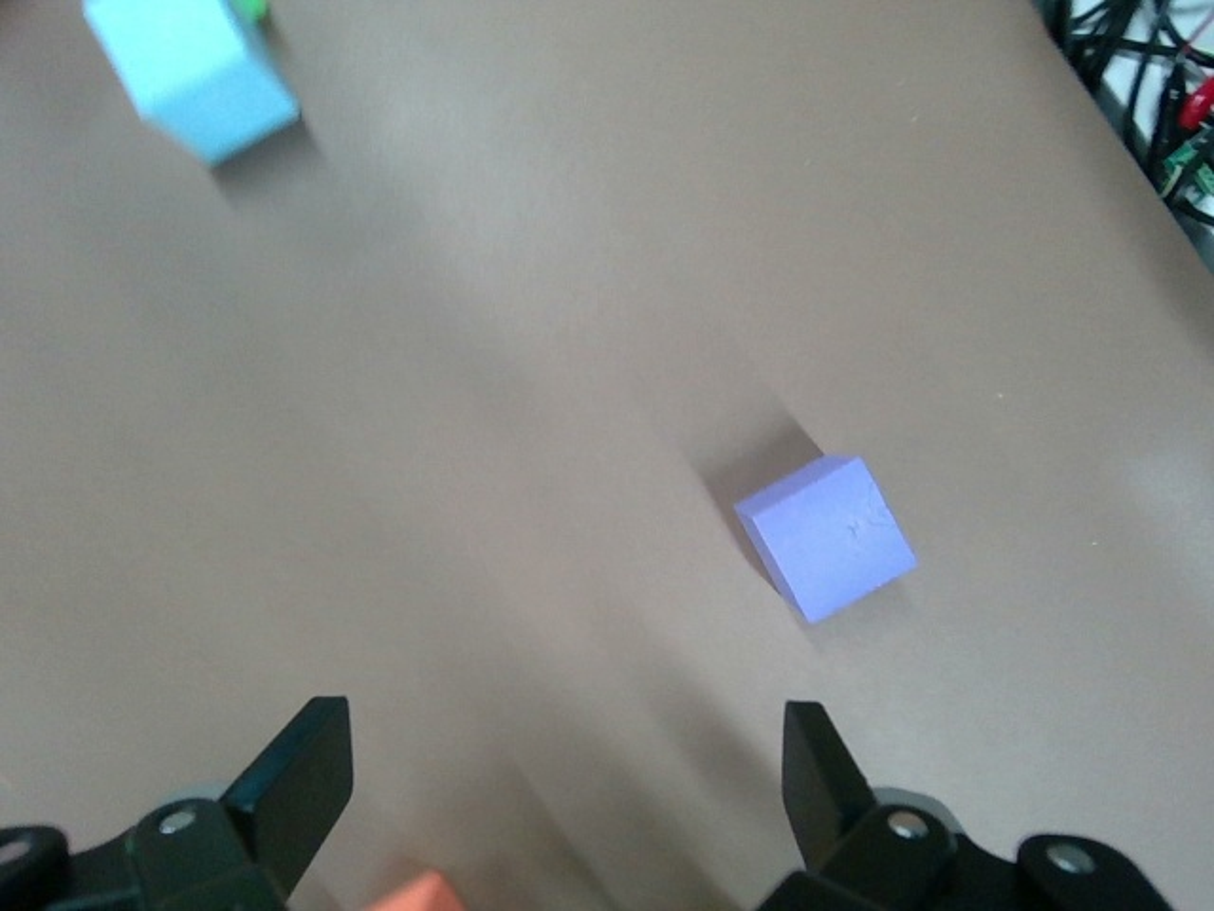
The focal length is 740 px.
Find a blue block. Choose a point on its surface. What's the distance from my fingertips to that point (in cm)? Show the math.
Where the fingertips would meet: at (566, 741), depth ≈ 16.4 cm
Blue block: at (827, 539), depth ≈ 35.4 cm
Forward = object depth - fingertip depth = 35.4 - 16.4 = 19.0 cm
Right of the fingertips ≈ 11.4 cm
Down from the fingertips ≈ -2.6 cm
Distance = sqrt(forward^2 + right^2 + down^2) = sqrt(19.0^2 + 11.4^2 + (-2.6)^2) = 22.3 cm
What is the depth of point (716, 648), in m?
0.42
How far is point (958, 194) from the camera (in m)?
0.41
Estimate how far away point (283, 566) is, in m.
0.41
